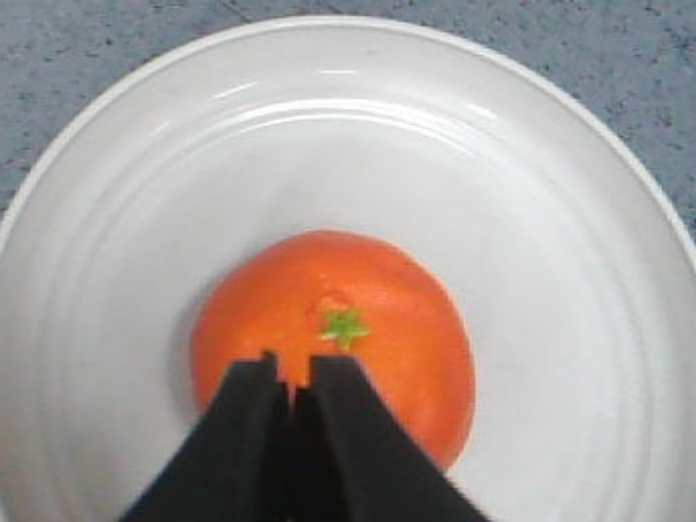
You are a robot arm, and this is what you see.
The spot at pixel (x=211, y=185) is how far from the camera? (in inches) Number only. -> 11.6
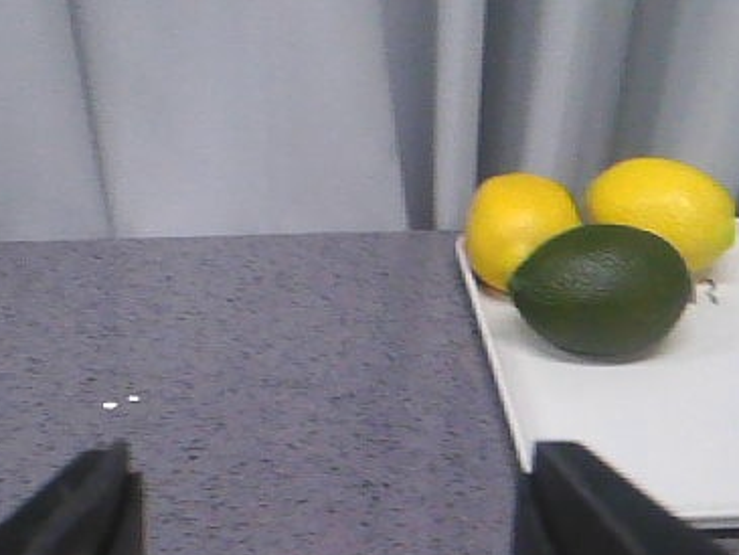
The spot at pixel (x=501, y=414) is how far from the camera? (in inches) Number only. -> 18.6
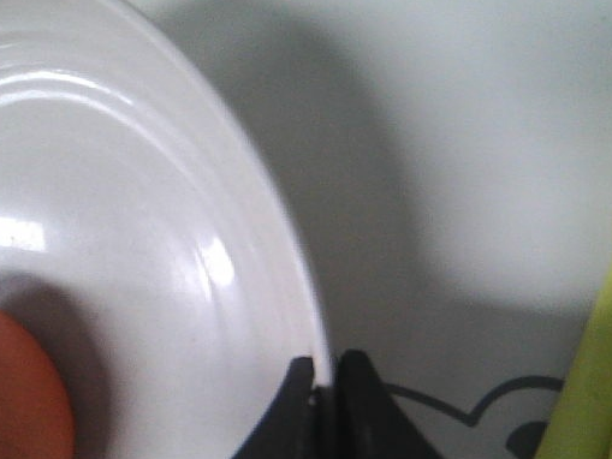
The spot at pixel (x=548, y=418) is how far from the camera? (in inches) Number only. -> 5.1
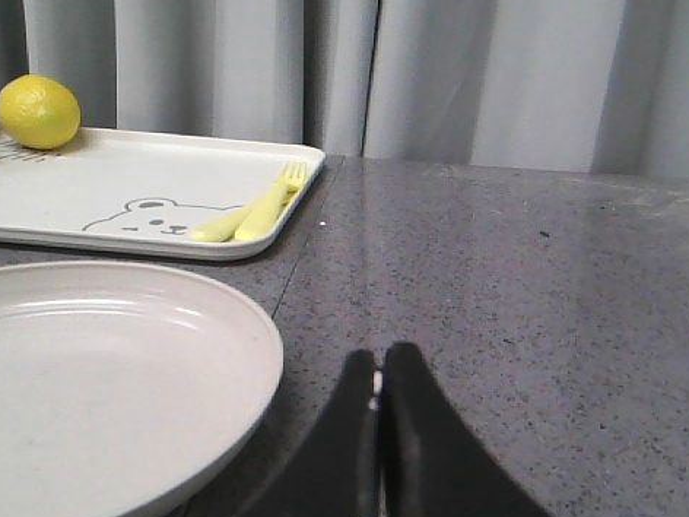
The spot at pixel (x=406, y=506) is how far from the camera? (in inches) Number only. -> 3.0
